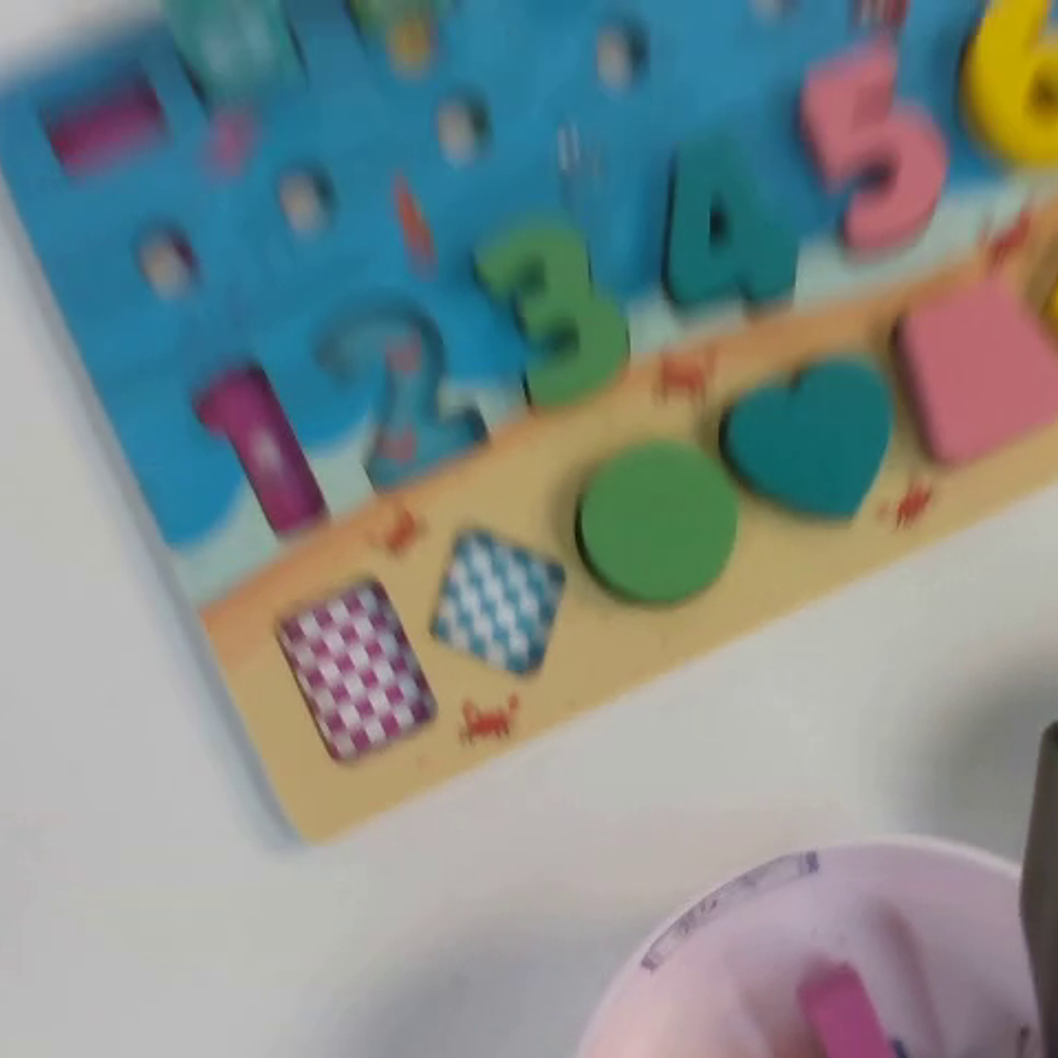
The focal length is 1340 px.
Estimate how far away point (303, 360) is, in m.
0.290
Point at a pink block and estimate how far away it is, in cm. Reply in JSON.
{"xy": [990, 375], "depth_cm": 28.7}
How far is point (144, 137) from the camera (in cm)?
29.5
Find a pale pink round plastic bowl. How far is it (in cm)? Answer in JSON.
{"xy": [918, 913], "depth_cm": 27.0}
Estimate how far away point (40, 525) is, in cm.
29.1
